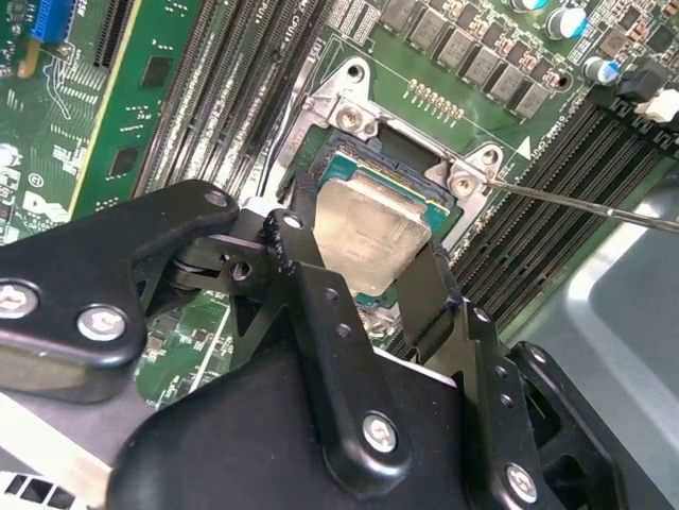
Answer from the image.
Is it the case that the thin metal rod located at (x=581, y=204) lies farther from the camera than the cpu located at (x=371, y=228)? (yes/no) No.
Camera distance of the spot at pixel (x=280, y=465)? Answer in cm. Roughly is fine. 6
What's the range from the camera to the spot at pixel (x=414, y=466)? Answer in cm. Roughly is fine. 7
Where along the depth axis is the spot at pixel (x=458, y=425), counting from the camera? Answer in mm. 81
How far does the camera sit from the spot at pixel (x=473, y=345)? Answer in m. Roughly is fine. 0.10
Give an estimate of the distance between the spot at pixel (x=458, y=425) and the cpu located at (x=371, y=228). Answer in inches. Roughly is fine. 3
